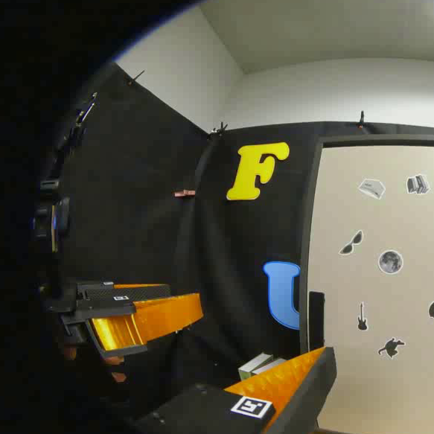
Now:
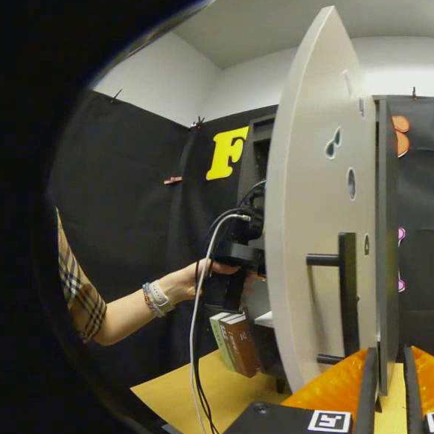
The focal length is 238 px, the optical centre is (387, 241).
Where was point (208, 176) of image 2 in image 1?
[230, 195]
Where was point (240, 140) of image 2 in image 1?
[271, 157]
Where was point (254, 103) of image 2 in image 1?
[284, 116]
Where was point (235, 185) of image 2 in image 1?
[263, 211]
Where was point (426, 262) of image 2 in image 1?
out of view
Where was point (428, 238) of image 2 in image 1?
out of view
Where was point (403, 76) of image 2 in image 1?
out of view
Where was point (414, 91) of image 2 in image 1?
out of view
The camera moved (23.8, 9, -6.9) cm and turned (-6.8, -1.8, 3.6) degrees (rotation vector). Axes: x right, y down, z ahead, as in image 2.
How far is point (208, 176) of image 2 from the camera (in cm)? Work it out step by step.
In image 1: (230, 195)
Lens distortion: too large to triangulate
Depth ≈ 98.1 cm
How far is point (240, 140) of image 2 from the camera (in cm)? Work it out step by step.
In image 1: (271, 157)
Lens distortion: too large to triangulate
Depth ≈ 99.1 cm
